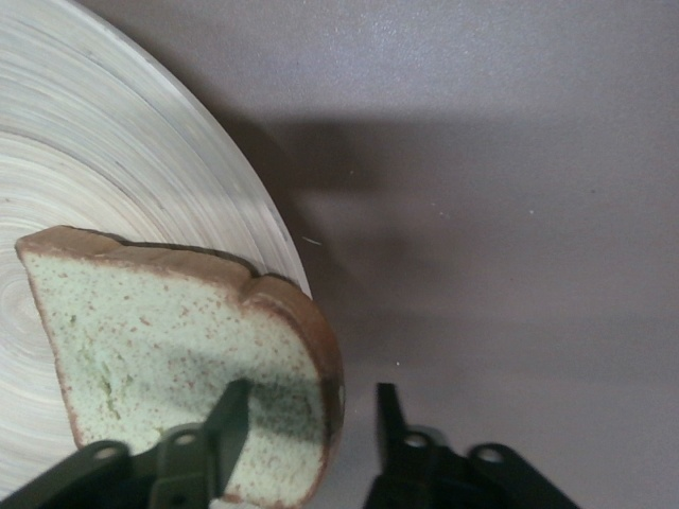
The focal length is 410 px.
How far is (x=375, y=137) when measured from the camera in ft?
0.575

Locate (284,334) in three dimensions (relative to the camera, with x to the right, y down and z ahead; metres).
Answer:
(-0.020, 0.027, 0.143)

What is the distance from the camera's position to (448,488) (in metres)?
0.103

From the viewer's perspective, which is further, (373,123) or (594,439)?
(594,439)

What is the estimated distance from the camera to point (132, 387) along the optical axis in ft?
0.581

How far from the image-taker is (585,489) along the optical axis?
23.3 centimetres

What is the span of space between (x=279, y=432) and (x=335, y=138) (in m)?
0.123

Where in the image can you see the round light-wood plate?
[127,160]

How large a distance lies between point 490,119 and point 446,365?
0.121 metres

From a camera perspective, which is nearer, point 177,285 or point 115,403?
point 177,285

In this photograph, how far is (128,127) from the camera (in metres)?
0.156

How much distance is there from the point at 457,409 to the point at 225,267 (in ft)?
0.483

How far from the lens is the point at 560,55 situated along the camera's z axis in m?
0.158

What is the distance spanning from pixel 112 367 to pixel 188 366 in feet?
0.133

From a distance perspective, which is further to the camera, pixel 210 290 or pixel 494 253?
pixel 494 253

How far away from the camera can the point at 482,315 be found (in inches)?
7.87

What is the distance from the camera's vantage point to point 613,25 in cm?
15.4

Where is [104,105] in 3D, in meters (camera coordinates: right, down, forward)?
(-0.090, -0.057, 0.154)
